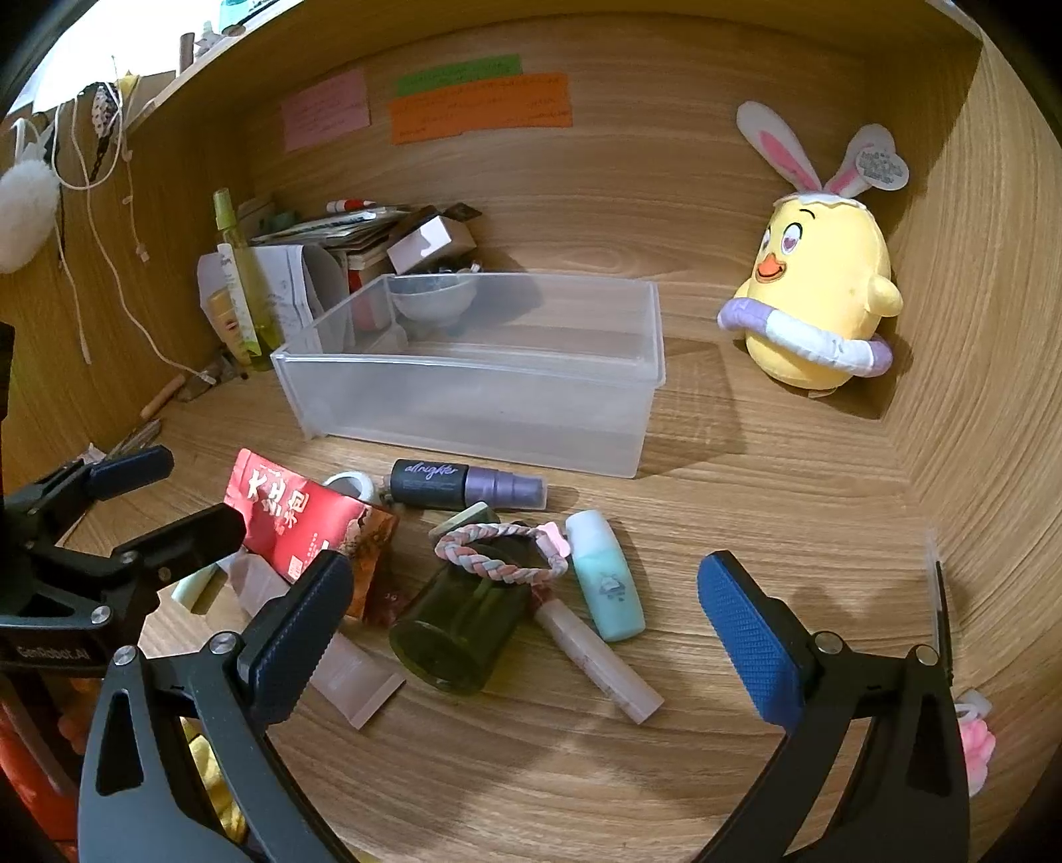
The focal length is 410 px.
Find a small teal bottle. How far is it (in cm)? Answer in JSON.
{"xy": [603, 570], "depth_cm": 18.4}
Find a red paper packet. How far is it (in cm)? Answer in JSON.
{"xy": [293, 516], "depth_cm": 19.5}
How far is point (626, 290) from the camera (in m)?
0.318
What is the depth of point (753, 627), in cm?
7.4
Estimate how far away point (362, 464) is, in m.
0.274
